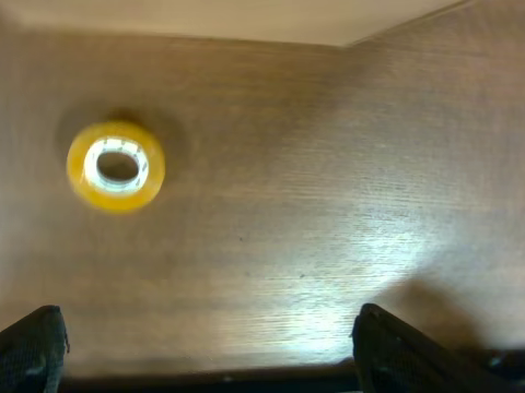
[request] Am I to the right of the tape roll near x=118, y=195, meaning I should slide left? Write 1 for yes and 0 for no.
[reply] 1
[request] How far in front of the tool tip does the tape roll sit along the tool axis, ignoring sideways offset?
[reply] 124 millimetres
